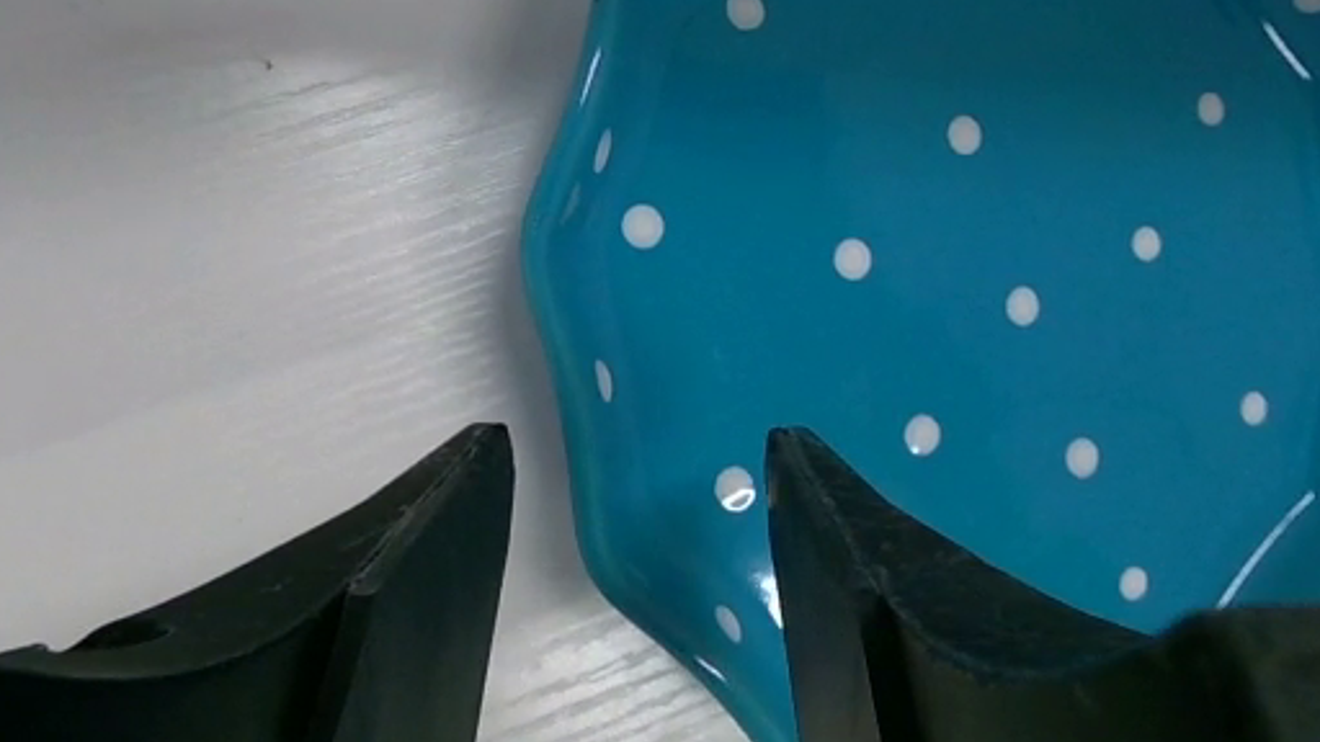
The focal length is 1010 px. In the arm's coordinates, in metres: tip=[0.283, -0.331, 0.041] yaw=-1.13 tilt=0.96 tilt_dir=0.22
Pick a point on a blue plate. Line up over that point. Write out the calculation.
Blue plate: pixel (1014, 207)
Going straight down, the gripper lands at: (609, 438)
Offset right in the picture ≈ 0.083 m
Offset up in the picture ≈ 0.042 m
Picture right, in the arm's axes = (cos(yaw), sin(yaw)) = (cos(-1.13), sin(-1.13)) = (0.427, -0.904)
Picture up, in the arm's axes = (-sin(yaw), cos(yaw)) = (0.904, 0.427)
Move = offset right · picture right + offset up · picture up = 0.083 · (0.427, -0.904) + 0.042 · (0.904, 0.427) = (0.073, -0.057) m
Target = tip + move = (0.283, -0.331) + (0.073, -0.057) = (0.356, -0.388) m
Length of the move = √(0.073² + (-0.057)²) = 0.093 m
Lined up already (within 0.02 m)? 0.093 ≥ 0.02, so no
